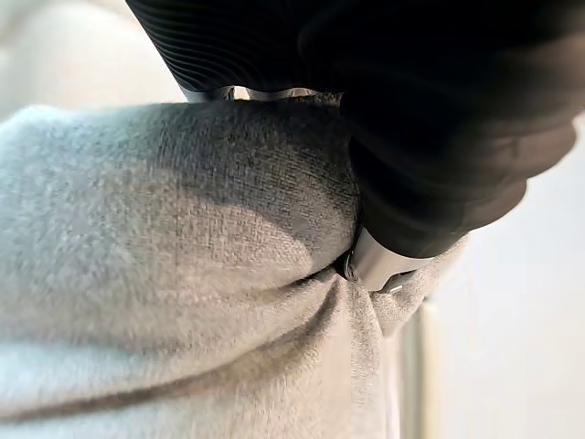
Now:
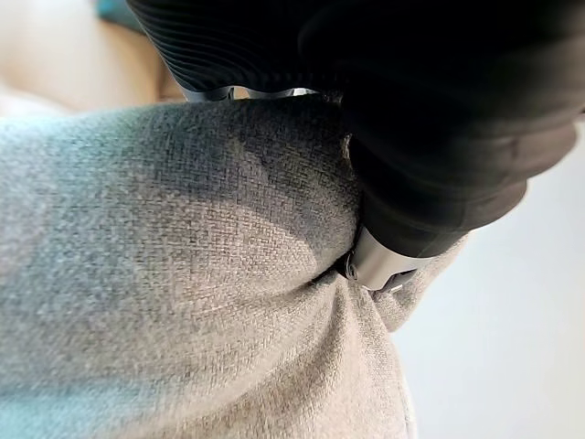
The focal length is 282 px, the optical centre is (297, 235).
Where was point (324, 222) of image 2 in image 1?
moved
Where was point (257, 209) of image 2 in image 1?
moved
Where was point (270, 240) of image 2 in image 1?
moved
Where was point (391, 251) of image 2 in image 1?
on the gripper
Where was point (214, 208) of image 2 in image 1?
moved
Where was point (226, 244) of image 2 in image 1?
moved
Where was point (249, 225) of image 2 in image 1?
moved
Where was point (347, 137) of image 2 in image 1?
on the gripper
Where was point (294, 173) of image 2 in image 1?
moved
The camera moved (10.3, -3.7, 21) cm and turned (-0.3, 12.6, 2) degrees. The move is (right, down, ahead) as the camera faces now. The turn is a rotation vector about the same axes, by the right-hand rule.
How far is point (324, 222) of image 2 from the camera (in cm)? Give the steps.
Match in image 1: it moved, so can't triangulate
Depth ≈ 6.7 cm
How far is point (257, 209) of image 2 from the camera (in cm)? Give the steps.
Match in image 1: it moved, so can't triangulate
Depth ≈ 6.4 cm
